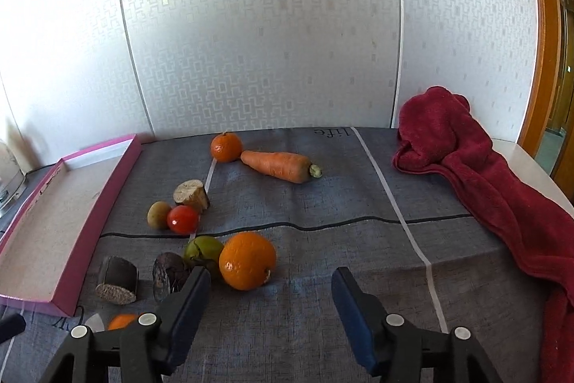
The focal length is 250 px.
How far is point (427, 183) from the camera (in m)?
0.242
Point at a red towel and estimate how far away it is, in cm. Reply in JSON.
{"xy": [441, 140], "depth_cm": 24.5}
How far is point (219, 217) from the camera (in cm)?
23.1
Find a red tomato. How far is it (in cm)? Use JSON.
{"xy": [183, 220], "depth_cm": 20.8}
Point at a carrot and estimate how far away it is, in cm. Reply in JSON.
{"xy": [292, 167], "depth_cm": 24.4}
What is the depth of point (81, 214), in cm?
25.5
